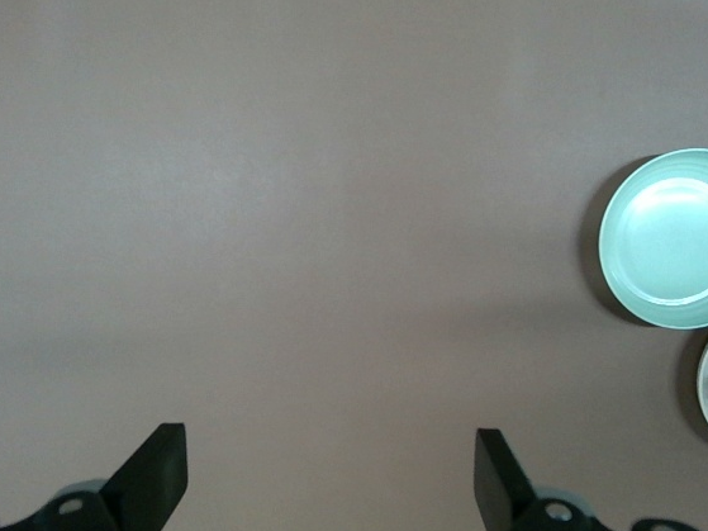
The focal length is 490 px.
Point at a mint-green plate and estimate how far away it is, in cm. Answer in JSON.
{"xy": [683, 222], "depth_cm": 55.0}
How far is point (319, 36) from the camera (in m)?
0.54
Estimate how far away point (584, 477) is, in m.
0.59
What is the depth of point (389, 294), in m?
0.57
